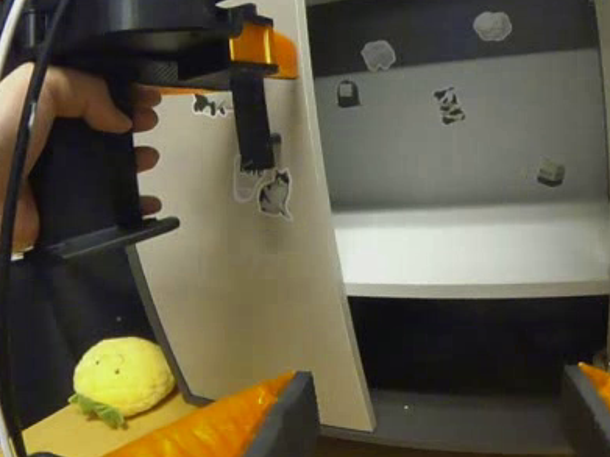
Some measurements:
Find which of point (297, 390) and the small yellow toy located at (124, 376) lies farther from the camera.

the small yellow toy located at (124, 376)

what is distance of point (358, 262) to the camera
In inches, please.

18.4 inches

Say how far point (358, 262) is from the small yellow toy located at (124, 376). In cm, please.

44.0 centimetres

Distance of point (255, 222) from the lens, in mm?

422 millimetres

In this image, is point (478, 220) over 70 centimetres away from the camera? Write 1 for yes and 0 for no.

0

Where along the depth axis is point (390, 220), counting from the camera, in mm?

587 millimetres

